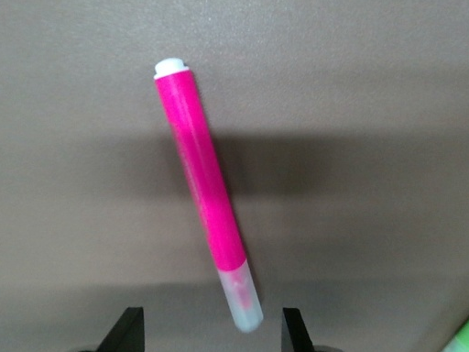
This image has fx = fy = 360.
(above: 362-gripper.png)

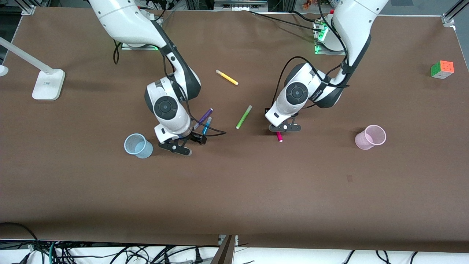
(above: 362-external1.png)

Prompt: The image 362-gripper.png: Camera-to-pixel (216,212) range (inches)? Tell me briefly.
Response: Depth: 6.4 inches.

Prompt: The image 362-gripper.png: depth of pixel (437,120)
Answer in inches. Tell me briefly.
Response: It's about 6.4 inches away.

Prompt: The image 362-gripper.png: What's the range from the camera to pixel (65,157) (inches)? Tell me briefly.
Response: Somewhere near 6.4 inches.

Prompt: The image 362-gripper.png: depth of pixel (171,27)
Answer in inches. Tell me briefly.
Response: Pixel (171,27) sits about 5.9 inches away.

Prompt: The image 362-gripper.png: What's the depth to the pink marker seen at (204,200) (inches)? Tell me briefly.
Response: Maybe 6.3 inches.

